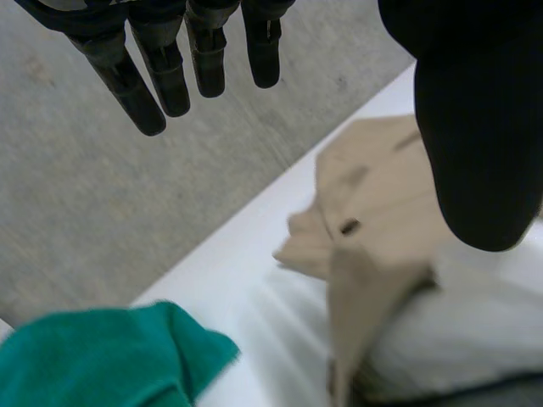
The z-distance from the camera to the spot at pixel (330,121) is 730 mm.
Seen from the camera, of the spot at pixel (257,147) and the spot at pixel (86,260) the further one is the spot at pixel (257,147).
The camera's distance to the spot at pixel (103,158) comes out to 575 mm.
